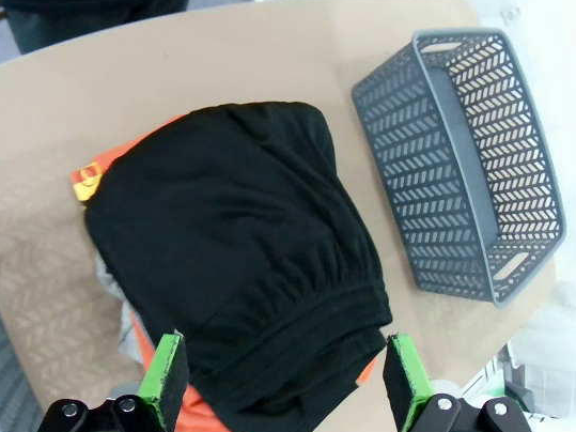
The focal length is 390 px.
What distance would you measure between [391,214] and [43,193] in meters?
0.364

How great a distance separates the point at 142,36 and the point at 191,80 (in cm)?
6.5

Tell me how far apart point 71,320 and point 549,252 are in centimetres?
53.0

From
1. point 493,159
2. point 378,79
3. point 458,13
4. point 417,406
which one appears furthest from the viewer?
point 458,13

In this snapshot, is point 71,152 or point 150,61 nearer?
point 71,152

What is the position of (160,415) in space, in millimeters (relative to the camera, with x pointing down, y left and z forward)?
(55, 35, 93)

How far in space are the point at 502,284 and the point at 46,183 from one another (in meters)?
0.473

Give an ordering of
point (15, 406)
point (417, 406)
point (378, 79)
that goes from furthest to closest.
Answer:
point (378, 79), point (15, 406), point (417, 406)

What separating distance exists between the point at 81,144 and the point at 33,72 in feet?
0.279

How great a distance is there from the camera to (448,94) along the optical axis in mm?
499

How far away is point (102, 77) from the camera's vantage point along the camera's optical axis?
11.91 inches

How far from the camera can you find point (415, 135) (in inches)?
13.52

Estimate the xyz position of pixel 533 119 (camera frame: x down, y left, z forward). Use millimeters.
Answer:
(-123, -317, 418)

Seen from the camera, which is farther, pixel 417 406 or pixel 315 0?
pixel 315 0

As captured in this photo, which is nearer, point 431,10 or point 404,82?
point 404,82

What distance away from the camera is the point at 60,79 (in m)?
0.285

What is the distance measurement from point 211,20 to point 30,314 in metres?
0.324

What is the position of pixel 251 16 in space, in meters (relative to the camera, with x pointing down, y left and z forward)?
(-0.210, 0.037, 0.371)

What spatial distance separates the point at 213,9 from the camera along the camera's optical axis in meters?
0.352

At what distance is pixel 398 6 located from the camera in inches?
18.59

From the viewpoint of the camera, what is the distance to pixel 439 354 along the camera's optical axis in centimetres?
48.2

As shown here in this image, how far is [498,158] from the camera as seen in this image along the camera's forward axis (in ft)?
1.599

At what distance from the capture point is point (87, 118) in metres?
0.296
